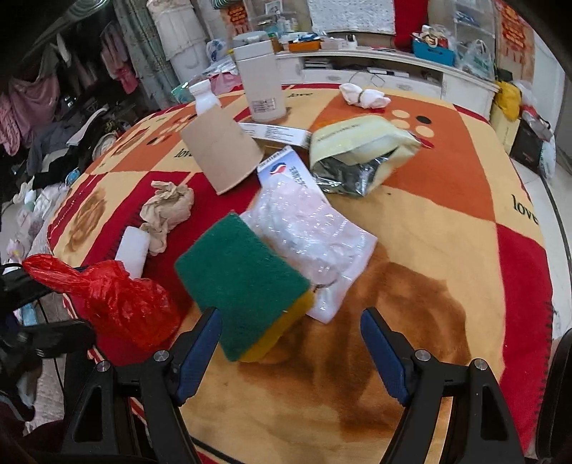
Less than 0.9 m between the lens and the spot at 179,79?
no
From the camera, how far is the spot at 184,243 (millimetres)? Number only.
211
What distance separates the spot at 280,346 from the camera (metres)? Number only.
0.140
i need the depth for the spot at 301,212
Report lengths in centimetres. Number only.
15.9
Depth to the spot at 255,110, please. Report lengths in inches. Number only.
12.6
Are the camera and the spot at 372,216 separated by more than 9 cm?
yes
